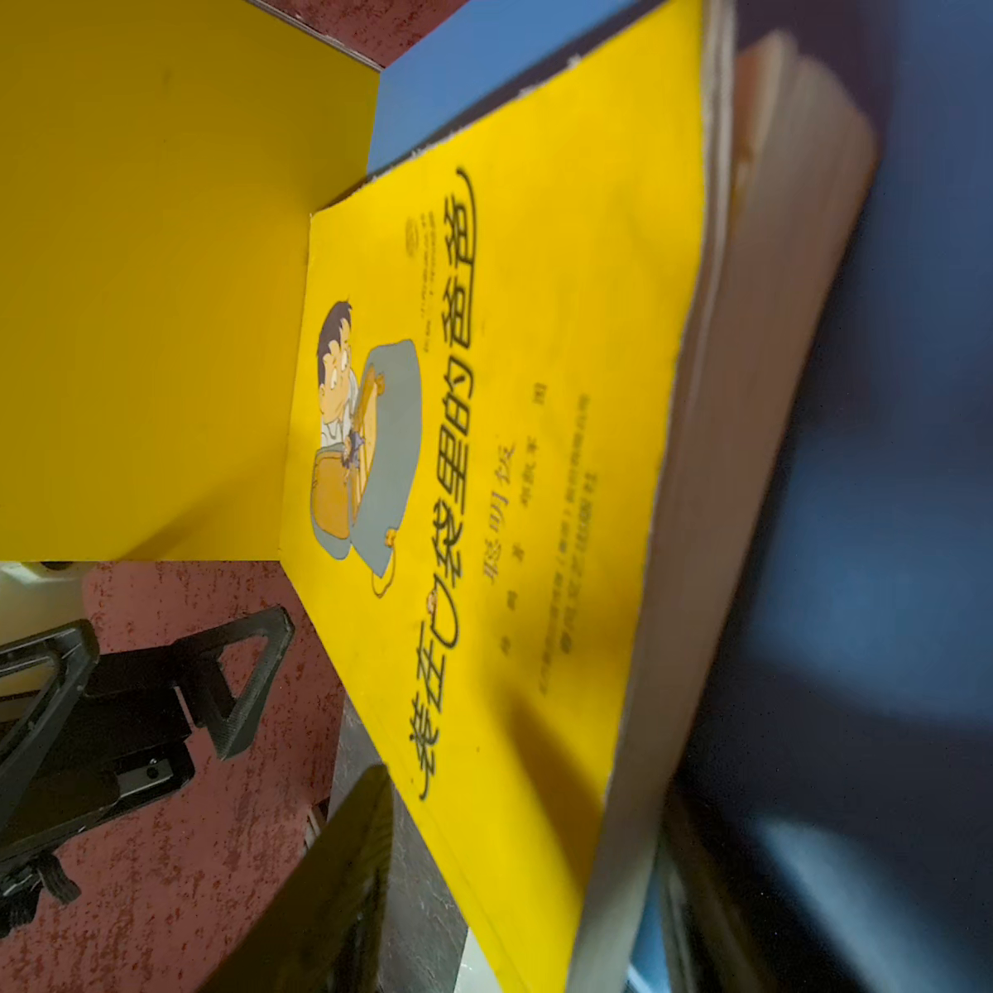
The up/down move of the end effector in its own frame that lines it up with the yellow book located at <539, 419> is 2 inches up.
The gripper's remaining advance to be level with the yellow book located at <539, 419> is 1 inch.
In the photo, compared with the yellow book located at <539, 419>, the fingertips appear lower.
